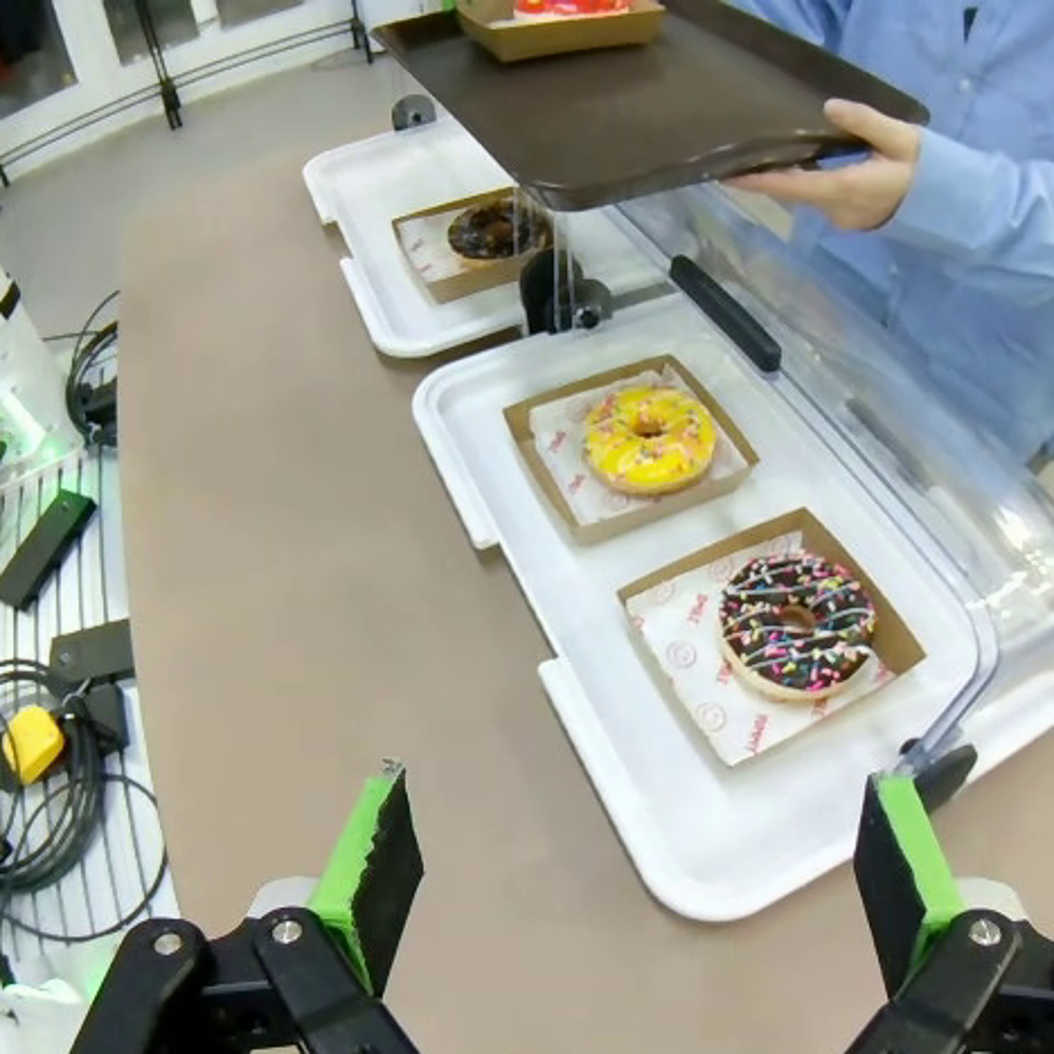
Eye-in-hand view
(1) On a centred gripper, which side is a bumper pad against the dark serving tray at (721, 95) least needed, left or right?
Solution: Left
(2) Starting from the centre of the picture, which direction leads toward the sprinkled chocolate donut at (798, 618), right or left?
Solution: Right
(3) Which vertical edge of the picture, left or right, is furthest from the dark serving tray at (721, 95)?
Solution: Left
